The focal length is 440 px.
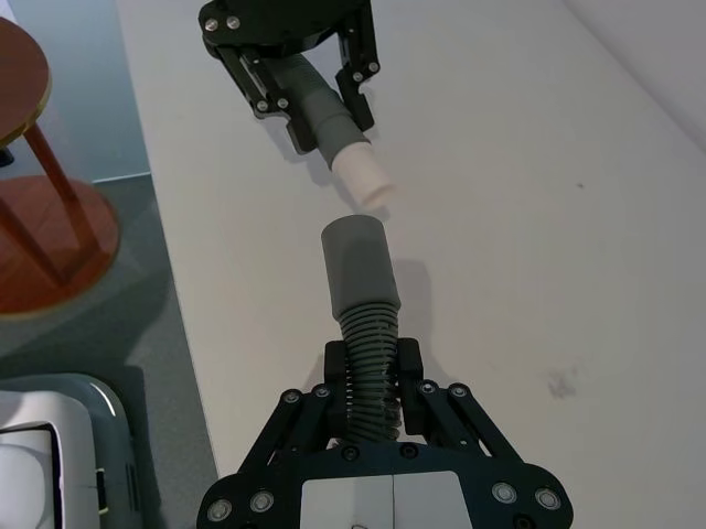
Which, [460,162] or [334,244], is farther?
[460,162]

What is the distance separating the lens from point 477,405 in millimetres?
141

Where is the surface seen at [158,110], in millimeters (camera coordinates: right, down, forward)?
(-139, -109, 305)

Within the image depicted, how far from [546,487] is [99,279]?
99.6cm

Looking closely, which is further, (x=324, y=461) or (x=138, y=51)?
(x=138, y=51)

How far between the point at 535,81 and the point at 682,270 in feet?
0.657

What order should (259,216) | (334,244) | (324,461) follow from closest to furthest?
(324,461), (334,244), (259,216)

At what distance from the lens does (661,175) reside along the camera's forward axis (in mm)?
348

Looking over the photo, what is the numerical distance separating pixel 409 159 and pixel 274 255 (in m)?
0.132

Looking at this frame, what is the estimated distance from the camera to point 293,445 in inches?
4.97

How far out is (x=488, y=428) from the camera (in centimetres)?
13.2

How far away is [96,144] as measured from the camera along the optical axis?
1.024 metres

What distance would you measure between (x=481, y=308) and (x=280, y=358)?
0.121m

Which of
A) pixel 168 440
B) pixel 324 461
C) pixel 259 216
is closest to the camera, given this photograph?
pixel 324 461

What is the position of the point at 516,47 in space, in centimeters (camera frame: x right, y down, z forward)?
(15.0, -20.1, 39.9)

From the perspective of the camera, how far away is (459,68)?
0.379 m

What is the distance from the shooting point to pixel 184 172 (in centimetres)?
28.1

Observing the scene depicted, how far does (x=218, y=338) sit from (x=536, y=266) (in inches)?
7.94

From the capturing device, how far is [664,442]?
0.227 m

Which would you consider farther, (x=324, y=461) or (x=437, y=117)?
(x=437, y=117)

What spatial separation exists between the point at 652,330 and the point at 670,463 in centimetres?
8.0

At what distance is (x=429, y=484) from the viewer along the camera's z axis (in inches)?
3.99

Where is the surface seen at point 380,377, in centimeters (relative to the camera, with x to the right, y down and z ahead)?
(0.9, 4.0, 15.4)
